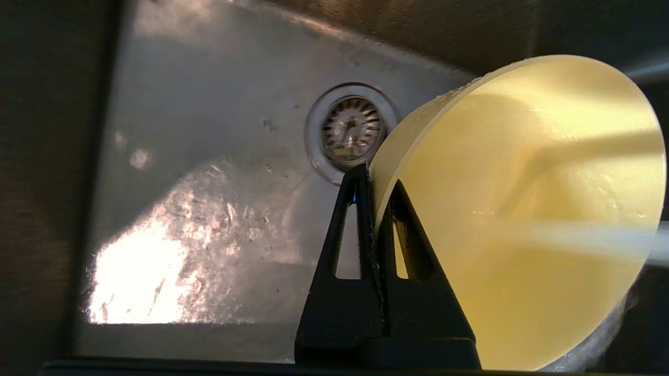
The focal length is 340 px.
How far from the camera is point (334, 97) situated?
358 millimetres

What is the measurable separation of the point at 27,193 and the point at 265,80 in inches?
8.14

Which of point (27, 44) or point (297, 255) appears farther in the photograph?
point (297, 255)

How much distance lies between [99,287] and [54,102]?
6.77 inches

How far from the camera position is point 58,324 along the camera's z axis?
27.9 centimetres

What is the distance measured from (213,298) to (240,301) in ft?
0.087

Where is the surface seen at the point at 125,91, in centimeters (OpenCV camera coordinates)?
(-18.3, -8.7, 29.0)

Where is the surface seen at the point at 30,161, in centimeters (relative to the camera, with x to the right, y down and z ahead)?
(-18.1, -1.8, 19.7)

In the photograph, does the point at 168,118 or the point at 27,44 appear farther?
the point at 168,118

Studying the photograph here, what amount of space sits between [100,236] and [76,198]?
0.044m

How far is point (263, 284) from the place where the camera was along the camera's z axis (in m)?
0.353

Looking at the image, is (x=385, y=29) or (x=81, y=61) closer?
(x=81, y=61)

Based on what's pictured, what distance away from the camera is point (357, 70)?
0.361 meters

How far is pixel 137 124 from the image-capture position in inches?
11.66

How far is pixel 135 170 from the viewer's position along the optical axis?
0.300 meters

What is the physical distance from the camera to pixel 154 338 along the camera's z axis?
0.321 metres

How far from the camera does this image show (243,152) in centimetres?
33.3
